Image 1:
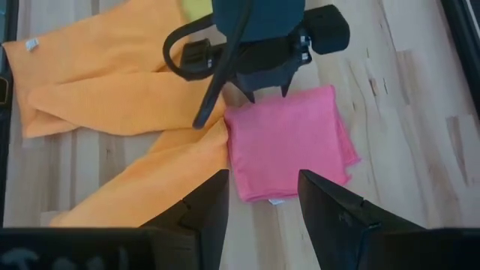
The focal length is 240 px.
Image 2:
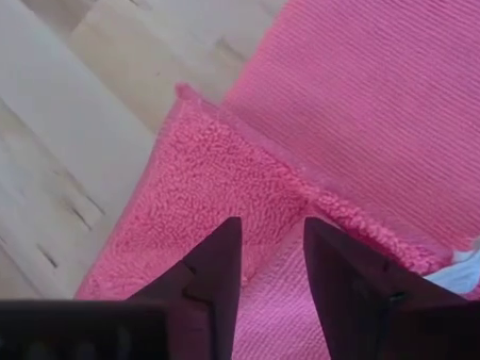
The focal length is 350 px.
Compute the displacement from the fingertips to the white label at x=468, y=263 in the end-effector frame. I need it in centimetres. right: 6.8, then down: 1.6, then forward: 0.3
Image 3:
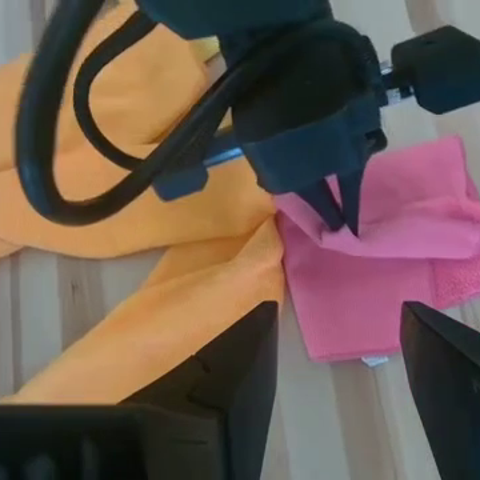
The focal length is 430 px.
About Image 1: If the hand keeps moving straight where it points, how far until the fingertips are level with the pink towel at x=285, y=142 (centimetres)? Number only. 24.1
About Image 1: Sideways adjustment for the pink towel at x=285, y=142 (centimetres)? right: 5.5
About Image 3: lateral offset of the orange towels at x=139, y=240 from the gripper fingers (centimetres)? left: 14.7
